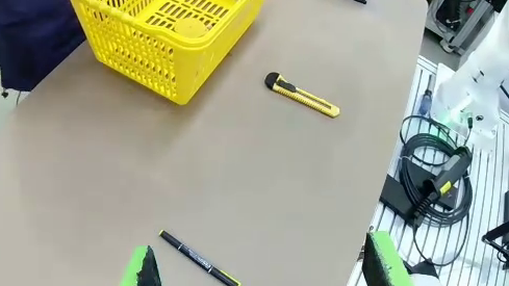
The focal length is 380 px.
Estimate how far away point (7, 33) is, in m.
0.618
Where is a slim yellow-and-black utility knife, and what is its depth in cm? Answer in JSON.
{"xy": [274, 81], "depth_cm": 66.5}
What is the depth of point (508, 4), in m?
0.664
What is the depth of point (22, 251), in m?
0.453
